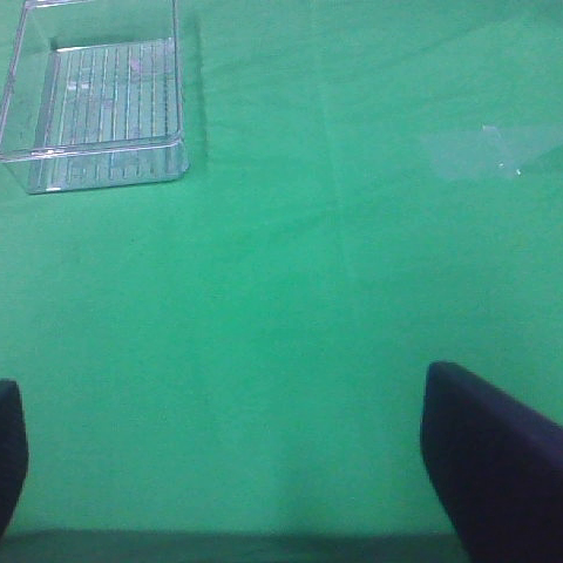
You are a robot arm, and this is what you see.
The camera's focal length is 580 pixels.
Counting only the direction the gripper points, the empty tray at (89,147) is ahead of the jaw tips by 12 in.
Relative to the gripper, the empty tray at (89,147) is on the left.
